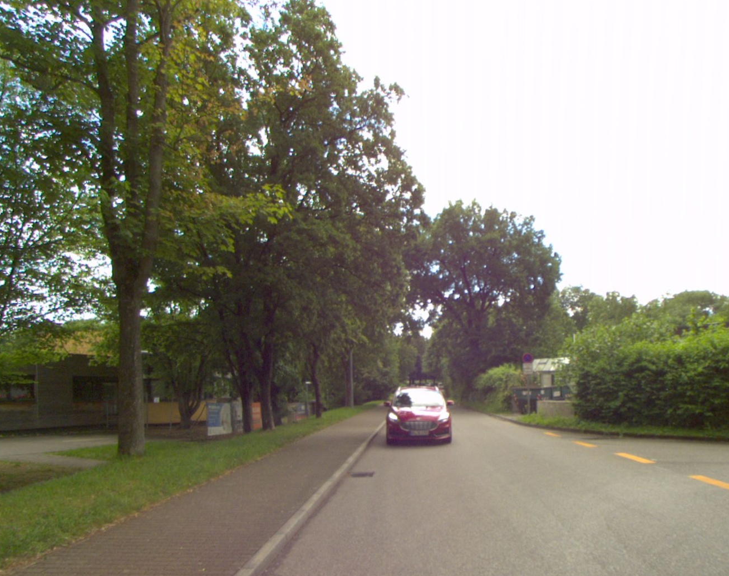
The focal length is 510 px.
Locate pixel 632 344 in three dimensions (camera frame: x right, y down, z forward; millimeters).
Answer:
(9028, 1814, 16152)

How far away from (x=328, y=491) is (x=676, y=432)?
11263 millimetres

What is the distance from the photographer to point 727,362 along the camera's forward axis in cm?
1247

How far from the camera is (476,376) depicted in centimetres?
4372

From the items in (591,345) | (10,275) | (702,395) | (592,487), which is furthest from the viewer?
(591,345)

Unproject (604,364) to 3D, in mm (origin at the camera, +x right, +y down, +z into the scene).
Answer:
(8138, 2511, 16258)

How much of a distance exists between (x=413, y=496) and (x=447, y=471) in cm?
255

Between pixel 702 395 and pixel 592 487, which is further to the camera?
pixel 702 395

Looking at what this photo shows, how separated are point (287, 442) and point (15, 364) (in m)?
9.09

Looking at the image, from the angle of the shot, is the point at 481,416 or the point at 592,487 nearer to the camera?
the point at 592,487

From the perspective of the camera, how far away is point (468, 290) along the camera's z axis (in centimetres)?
4859

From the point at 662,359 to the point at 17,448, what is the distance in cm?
2403

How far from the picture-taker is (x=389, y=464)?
1079 cm

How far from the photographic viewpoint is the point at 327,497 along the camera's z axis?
7.25m

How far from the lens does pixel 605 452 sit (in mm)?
11366

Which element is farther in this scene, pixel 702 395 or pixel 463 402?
pixel 463 402

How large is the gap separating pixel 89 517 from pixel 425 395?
1102cm

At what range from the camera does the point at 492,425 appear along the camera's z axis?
20506 millimetres

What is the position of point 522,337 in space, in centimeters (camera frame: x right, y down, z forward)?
(1347, 406, 4158)

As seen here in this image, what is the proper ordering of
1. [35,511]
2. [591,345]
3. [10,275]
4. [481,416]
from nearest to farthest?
[35,511] → [10,275] → [591,345] → [481,416]

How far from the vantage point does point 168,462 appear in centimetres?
989

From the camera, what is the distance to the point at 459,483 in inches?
330

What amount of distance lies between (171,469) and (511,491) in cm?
586
